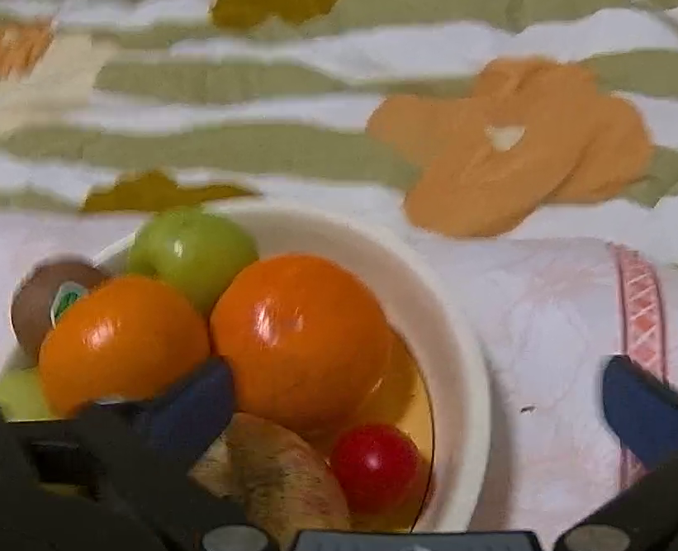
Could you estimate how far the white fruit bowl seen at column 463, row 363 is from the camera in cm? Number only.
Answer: 19.3
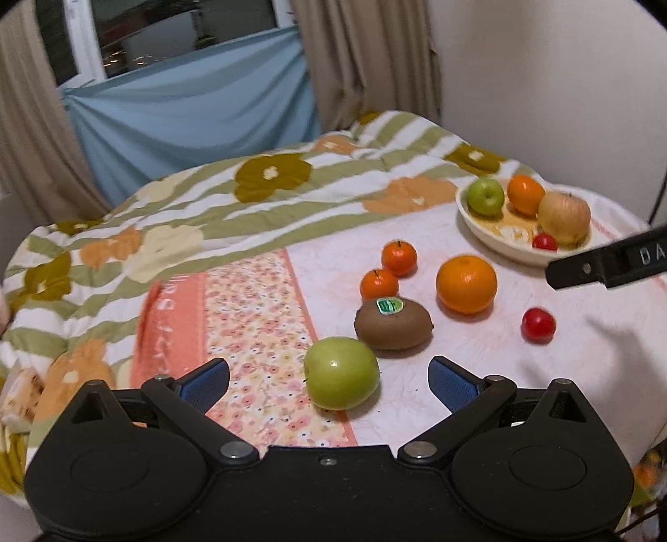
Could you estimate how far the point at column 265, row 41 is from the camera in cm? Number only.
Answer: 107.3
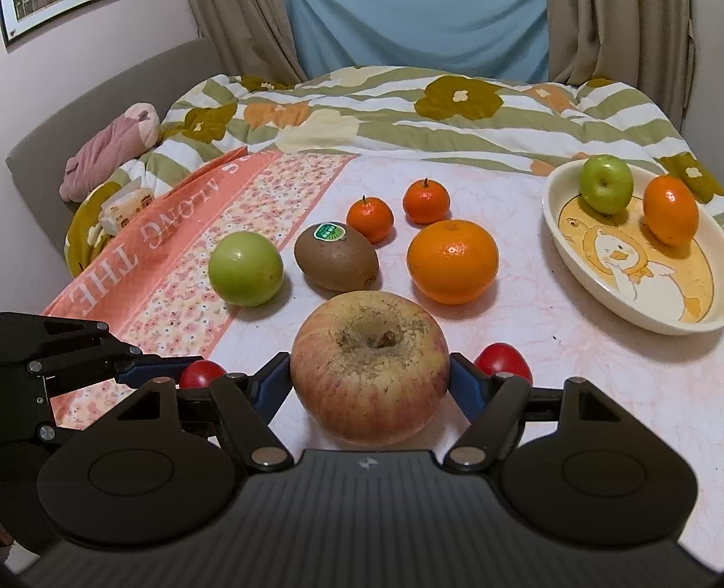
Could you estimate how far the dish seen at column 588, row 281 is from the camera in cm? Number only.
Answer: 17.9
